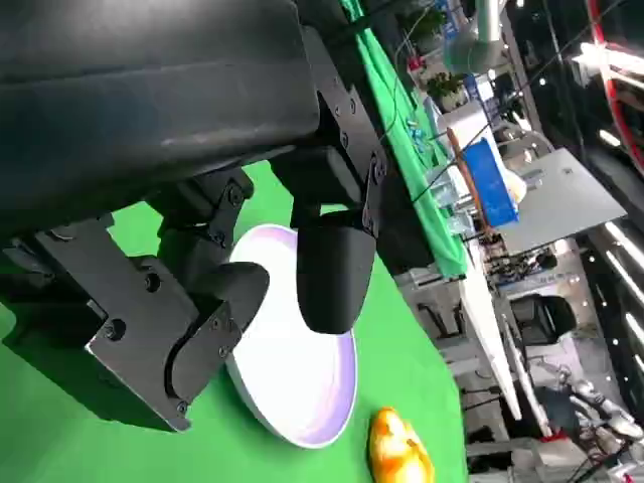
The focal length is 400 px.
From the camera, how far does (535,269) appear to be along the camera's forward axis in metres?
4.20

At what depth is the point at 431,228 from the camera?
0.96 meters

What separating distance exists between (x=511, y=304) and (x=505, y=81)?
3.24 metres

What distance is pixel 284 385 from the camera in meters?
0.33

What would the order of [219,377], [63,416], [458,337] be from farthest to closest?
[458,337], [219,377], [63,416]

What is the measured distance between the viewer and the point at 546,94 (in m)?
4.82

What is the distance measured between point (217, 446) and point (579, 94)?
5.78 meters

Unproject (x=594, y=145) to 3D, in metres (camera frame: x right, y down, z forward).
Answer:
(3.341, -1.229, 4.911)

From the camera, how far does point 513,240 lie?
4.227 feet

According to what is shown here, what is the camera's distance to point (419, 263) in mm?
1031

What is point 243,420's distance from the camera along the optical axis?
28.1cm

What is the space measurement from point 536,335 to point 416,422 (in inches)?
94.57

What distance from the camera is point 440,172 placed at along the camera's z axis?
939mm

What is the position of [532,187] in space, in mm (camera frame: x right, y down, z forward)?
(746, -202, 1432)

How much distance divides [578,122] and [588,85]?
43.4 cm

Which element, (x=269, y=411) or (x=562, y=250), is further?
(x=562, y=250)

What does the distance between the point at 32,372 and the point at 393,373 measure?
0.47m

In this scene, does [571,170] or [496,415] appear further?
[496,415]

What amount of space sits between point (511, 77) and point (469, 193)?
4517 mm

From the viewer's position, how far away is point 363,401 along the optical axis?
0.45 meters

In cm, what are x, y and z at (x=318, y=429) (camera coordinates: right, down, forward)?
(-0.8, 15.7, 33.2)

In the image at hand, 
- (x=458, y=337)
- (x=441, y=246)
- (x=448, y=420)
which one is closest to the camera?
(x=448, y=420)

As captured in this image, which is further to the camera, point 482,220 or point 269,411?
point 482,220
